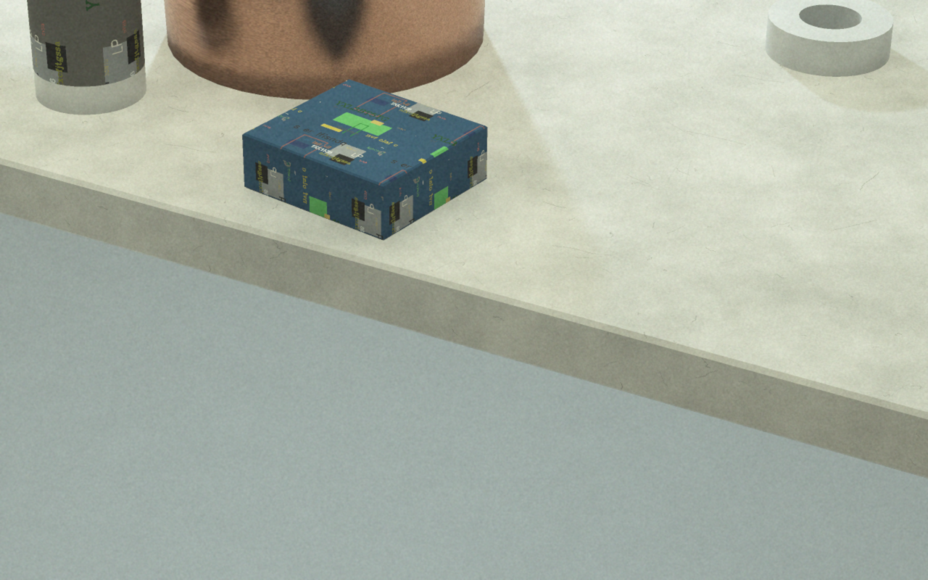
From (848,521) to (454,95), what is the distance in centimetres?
118.7

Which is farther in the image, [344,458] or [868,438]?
[344,458]

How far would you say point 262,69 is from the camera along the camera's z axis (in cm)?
113.0

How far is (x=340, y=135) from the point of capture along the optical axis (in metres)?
1.037

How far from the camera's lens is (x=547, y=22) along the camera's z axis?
3.999ft

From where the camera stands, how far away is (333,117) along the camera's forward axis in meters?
1.052

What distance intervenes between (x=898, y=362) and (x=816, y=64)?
10.84 inches

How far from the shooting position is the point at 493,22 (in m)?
1.219

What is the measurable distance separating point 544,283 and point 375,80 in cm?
20.1

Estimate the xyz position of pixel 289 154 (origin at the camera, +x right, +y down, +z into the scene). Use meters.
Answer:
(-0.077, -0.060, 1.024)

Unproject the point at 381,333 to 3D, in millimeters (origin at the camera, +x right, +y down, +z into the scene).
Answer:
(-90, 48, 2515)

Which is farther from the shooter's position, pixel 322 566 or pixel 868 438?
pixel 322 566

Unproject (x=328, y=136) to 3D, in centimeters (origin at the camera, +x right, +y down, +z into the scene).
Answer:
(-6.1, -6.9, 103.6)

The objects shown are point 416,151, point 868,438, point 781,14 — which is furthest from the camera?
point 781,14

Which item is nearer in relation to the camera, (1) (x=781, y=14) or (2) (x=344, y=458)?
(1) (x=781, y=14)

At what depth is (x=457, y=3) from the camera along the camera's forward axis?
114.6cm

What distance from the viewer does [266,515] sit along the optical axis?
2.220m

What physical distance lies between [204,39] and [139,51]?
3.6 centimetres

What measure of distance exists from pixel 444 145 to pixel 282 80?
0.442 feet

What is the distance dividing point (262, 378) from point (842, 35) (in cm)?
135.3

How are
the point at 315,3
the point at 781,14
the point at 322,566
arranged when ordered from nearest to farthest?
the point at 315,3, the point at 781,14, the point at 322,566

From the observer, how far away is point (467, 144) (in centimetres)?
103.9

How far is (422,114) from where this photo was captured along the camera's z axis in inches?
41.60
